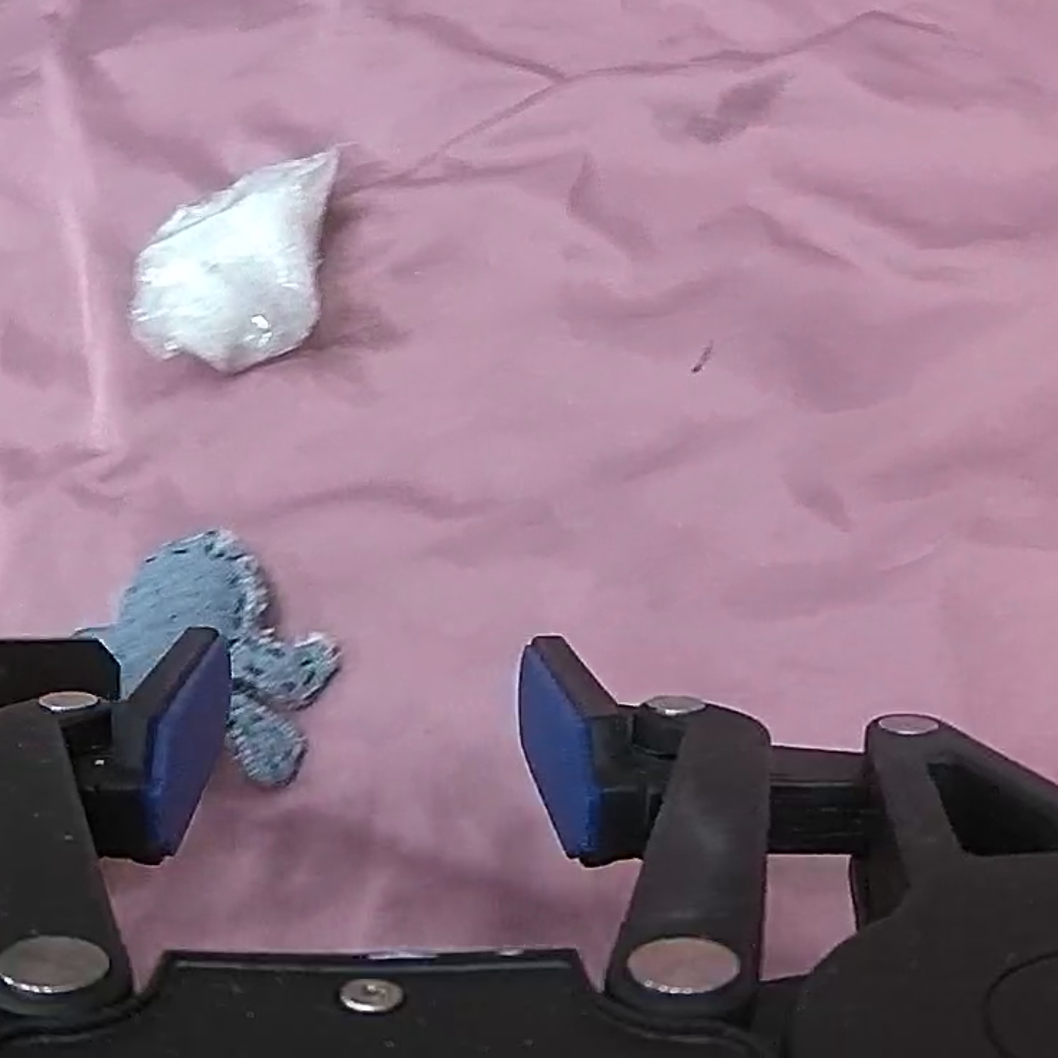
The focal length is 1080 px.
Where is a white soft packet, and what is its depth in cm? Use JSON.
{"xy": [223, 282], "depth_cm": 31.1}
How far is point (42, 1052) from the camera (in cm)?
4.9
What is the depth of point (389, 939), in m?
0.211
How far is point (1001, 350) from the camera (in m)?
0.213
